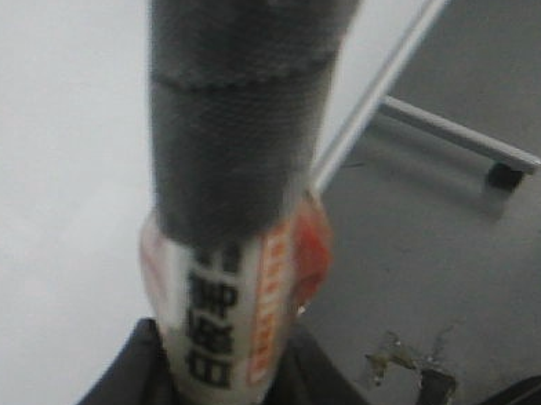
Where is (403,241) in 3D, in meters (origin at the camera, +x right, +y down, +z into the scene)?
(0.232, 0.069, 1.200)

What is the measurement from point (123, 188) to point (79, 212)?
2.7cm

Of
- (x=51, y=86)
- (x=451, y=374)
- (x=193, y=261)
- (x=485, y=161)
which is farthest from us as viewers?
(x=485, y=161)

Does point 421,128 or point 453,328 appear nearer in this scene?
point 453,328

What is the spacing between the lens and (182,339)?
0.297 feet

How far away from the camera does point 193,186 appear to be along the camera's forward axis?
0.07m

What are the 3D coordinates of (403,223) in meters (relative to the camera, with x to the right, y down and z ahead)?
(0.234, 0.038, 1.216)

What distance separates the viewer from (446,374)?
1.08 m

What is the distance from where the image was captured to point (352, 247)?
119.8 cm

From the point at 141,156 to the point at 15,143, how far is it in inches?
2.68

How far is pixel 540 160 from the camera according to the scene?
122.8cm

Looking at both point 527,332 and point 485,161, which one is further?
point 485,161

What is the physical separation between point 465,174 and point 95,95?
1.03 meters

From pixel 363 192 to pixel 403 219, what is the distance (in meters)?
0.09

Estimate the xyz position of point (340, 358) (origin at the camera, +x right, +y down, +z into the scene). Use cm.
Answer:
(11.1, 25.2, 109.2)

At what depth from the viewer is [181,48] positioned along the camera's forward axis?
5.6cm

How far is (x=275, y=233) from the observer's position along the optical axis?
0.244 feet

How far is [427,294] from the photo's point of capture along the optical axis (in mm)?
1153

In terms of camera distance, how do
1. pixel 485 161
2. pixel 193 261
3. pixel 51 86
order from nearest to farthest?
pixel 193 261
pixel 51 86
pixel 485 161

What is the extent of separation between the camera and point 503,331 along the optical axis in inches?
43.99

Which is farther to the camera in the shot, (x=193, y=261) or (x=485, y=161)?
(x=485, y=161)

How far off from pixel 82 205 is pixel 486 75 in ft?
3.91
